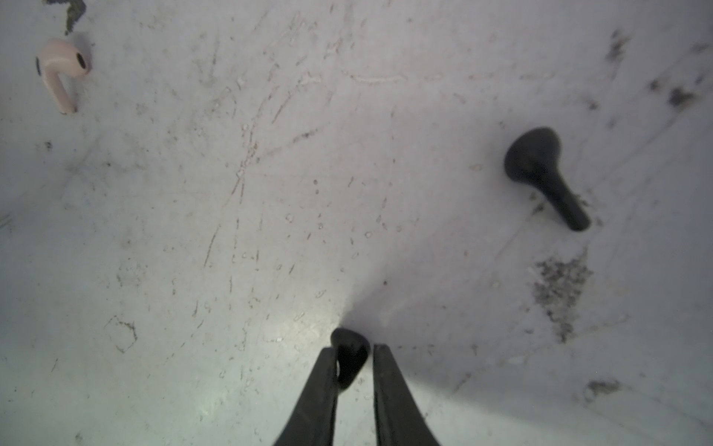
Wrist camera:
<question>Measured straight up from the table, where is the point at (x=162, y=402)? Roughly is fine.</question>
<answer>0 centimetres.</answer>
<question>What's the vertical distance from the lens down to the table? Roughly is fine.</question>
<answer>10 centimetres.</answer>
